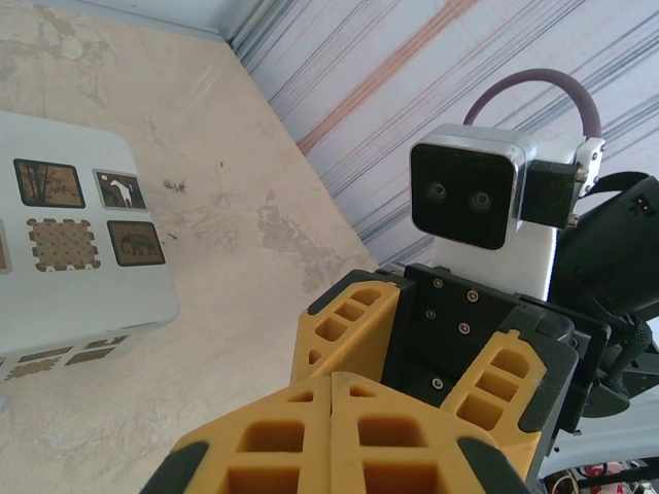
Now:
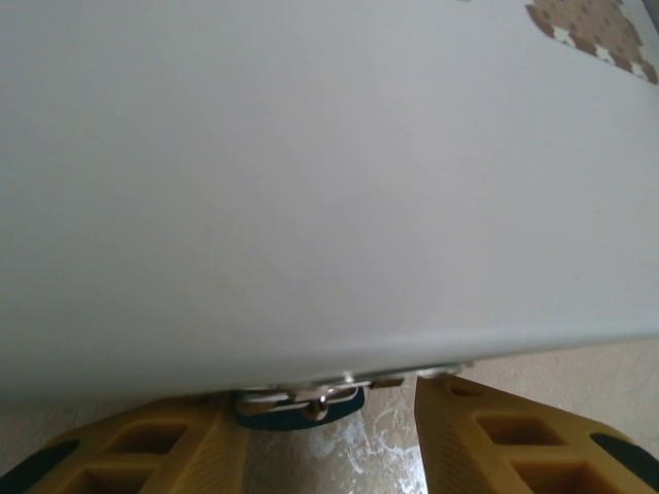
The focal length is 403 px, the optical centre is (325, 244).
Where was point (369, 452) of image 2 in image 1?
out of view
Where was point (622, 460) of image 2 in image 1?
on the gripper
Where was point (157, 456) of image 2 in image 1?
on the gripper
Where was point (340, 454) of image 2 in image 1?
out of view
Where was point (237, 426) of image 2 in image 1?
on the gripper
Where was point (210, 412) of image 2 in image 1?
on the gripper
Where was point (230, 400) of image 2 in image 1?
on the gripper
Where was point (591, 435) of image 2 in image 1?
on the gripper
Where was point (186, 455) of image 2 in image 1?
on the gripper
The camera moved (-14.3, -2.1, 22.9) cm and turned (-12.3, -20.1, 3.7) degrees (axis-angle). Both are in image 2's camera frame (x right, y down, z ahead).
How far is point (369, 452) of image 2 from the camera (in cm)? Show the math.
Match in image 1: out of view, so can't triangulate
Depth: about 11.2 cm
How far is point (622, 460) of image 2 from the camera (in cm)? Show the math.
Match in image 1: it moves with the camera, so can't triangulate
Depth: about 5.6 cm
